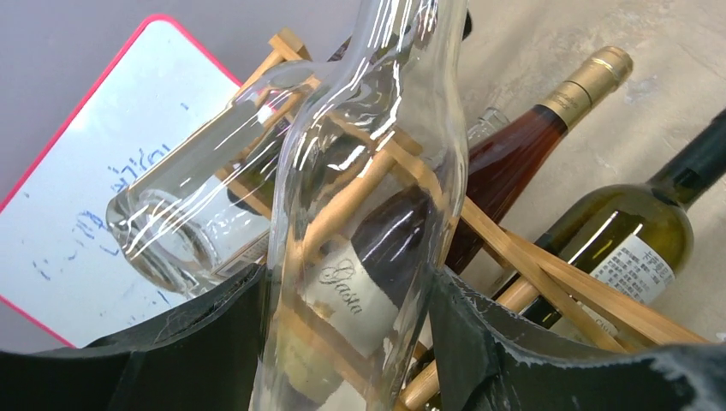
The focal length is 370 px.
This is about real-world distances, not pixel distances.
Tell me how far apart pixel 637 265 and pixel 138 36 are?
49.6 cm

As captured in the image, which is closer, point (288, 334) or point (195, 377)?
point (195, 377)

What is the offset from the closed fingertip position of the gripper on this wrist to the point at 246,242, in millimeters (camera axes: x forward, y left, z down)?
(68, 64, -5)

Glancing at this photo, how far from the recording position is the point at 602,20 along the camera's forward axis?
404 millimetres

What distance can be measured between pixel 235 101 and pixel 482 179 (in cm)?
16.1

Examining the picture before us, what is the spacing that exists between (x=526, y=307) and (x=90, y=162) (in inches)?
18.88

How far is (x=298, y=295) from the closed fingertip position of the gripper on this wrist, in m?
0.025

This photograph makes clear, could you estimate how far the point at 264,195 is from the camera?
8.29 inches

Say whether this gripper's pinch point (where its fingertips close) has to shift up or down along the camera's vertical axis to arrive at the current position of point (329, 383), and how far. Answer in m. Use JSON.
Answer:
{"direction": "down", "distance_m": 0.041}

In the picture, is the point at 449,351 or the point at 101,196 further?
the point at 101,196

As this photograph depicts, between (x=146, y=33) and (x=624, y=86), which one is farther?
(x=146, y=33)

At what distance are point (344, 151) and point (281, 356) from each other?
3.10 inches

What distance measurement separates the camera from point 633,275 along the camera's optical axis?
212mm

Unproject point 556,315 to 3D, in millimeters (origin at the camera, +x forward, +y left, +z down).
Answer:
(197, -102, 57)

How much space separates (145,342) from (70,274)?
1.684 feet

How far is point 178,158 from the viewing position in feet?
0.686

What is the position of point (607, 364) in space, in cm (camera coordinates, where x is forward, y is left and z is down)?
(4.2, -2.7, 1.8)

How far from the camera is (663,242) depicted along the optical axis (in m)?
0.216

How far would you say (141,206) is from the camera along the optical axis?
0.205 meters

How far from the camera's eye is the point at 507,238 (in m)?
0.182

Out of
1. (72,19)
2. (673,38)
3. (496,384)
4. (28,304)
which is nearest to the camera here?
(496,384)

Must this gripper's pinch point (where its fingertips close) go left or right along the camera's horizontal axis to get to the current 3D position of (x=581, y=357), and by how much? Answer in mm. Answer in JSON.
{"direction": "right", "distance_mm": 42}

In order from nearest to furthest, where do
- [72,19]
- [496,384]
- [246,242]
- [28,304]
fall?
[496,384] → [246,242] → [72,19] → [28,304]

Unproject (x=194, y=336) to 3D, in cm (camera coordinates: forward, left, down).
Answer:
(7.9, 3.8, 2.7)

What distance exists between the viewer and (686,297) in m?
0.279

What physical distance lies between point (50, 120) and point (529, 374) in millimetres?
589

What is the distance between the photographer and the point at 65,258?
45.2 cm
